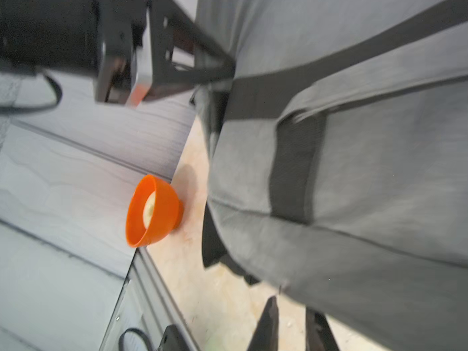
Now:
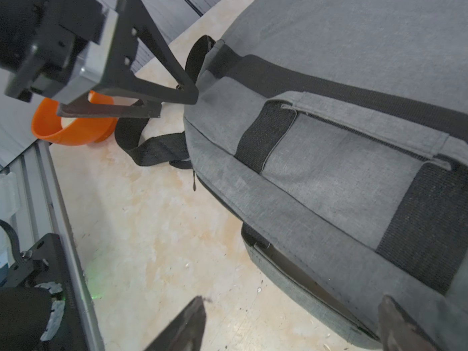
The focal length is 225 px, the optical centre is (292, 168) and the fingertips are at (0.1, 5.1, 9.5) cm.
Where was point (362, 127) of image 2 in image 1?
[445, 71]
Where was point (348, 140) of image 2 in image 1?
[428, 108]
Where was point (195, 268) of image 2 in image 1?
[298, 325]
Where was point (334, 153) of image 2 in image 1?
[413, 142]
